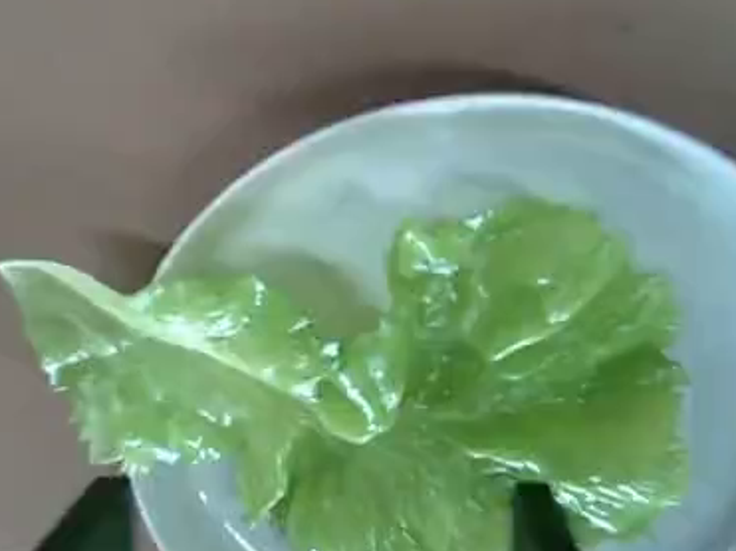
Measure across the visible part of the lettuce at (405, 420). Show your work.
Real size ≈ 14.4 cm
Edge pixels: (94, 459), (683, 387)
Apparent size = √((683 - 94)² + (459 - 387)²) = 593 px
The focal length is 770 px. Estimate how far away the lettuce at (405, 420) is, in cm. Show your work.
Depth = focal length × real size / apparent size = 770 × 14.4 / 593 = 18.7 cm
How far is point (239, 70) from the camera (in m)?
0.176
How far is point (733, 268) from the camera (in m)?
0.173
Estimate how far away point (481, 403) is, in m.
0.191
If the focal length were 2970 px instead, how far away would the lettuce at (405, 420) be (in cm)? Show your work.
Depth = focal length × real size / apparent size = 2970 × 14.4 / 593 = 72.1 cm
